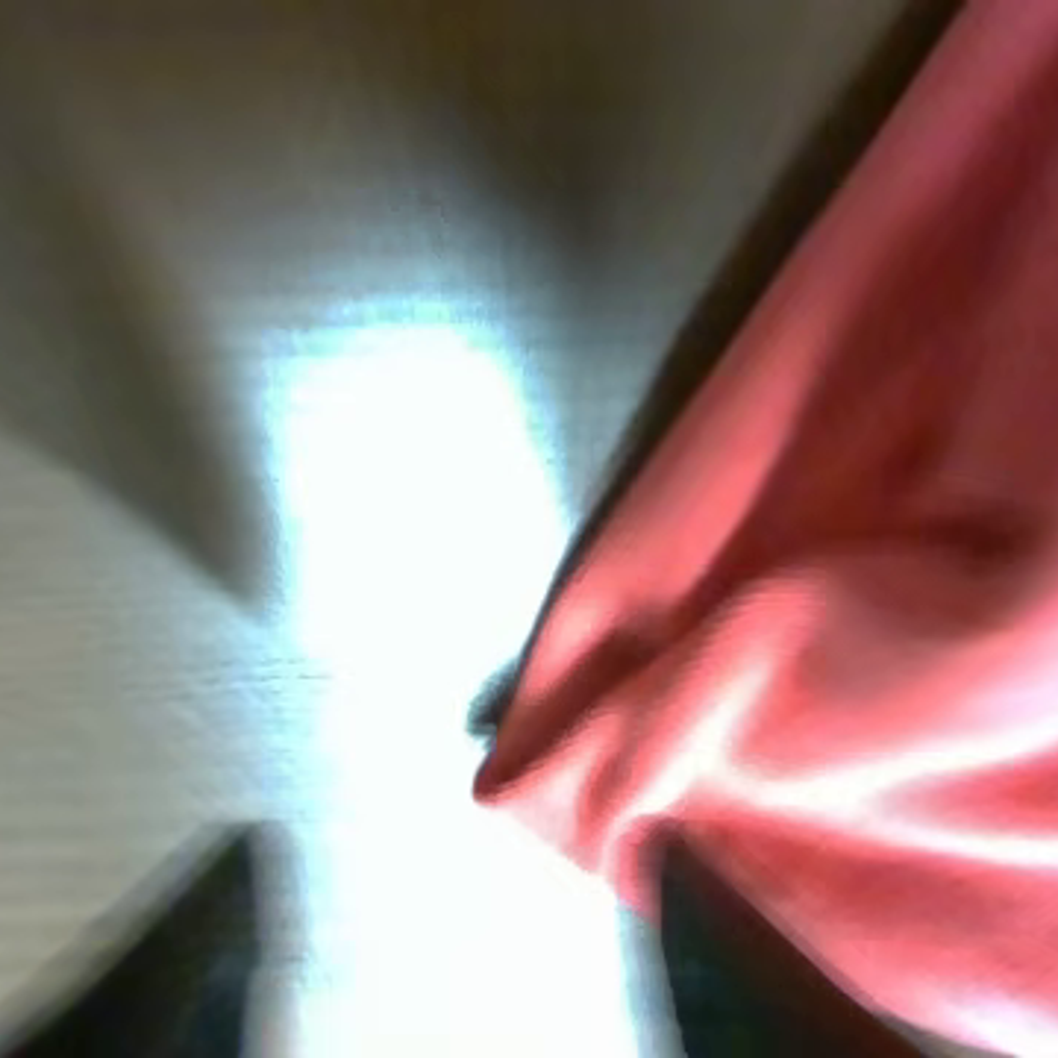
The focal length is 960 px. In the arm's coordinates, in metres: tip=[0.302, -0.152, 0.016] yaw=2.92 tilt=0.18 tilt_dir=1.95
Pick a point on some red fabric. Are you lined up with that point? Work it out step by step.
Red fabric: pixel (962, 656)
Where the gripper would land: (426, 674)
Gap right in the image: about 0.057 m
Gap up in the image: about 0.013 m
Image right, in the arm's axes = (cos(yaw), sin(yaw)) = (cos(2.92), sin(2.92)) = (-0.976, 0.220)
Image up, in the arm's axes = (-sin(yaw), cos(yaw)) = (-0.220, -0.976)
Move = gap right * image right + gap up * image up = 0.057 * (-0.976, 0.220) + 0.013 * (-0.220, -0.976) = (-0.058, 0.000) m
Goal = tip + move = (0.302, -0.152) + (-0.058, 0.000) = (0.244, -0.152) m
Distance to move = sqrt((-0.058)^2 + 0.000^2) = 0.058 m
Lined up (within 0.02 m)? 0.058 >= 0.02, so no
